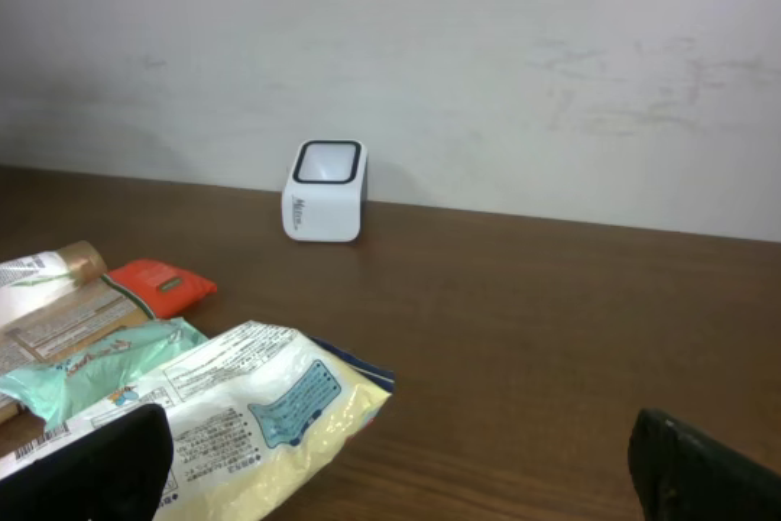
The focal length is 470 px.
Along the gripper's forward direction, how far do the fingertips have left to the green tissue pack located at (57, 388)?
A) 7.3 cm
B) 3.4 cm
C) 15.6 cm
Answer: C
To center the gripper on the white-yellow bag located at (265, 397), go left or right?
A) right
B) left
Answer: B
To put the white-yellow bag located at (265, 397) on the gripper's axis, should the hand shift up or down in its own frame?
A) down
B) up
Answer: A
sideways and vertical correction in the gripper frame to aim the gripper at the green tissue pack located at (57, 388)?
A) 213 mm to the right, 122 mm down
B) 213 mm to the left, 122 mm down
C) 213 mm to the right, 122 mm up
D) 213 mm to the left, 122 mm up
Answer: B
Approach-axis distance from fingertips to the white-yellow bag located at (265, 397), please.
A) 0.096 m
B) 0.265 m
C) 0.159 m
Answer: C
